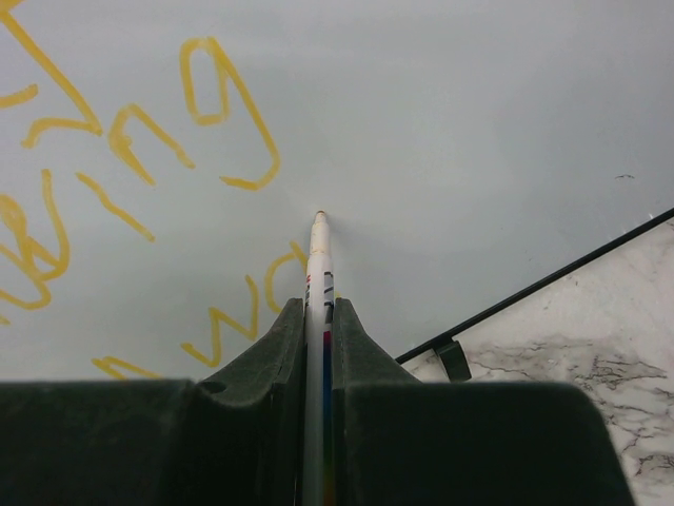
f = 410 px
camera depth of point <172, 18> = 0.135 meters.
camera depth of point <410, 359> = 0.258 meters.
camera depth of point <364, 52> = 0.153 meters.
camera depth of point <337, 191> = 0.179 meters.
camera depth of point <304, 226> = 0.184 meters.
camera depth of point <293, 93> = 0.155 meters.
